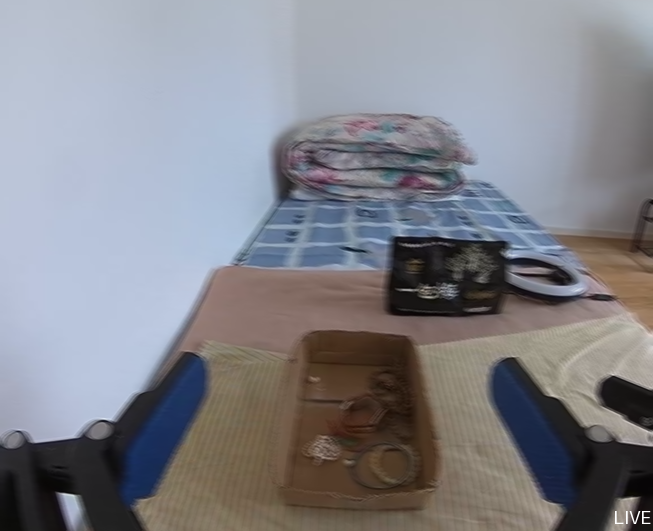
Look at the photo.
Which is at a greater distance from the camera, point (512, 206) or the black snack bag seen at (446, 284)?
point (512, 206)
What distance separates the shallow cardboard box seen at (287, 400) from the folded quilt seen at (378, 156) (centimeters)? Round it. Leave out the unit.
108
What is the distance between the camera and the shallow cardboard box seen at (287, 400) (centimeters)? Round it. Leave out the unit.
42
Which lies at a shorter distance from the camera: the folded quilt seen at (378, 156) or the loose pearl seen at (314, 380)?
loose pearl
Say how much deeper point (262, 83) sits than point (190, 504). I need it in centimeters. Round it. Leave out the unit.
75
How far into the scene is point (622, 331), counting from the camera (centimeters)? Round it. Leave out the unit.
52
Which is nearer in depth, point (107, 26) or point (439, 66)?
point (107, 26)
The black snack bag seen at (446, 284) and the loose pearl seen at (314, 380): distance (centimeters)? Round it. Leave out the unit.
31
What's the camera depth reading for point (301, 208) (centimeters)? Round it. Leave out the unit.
130
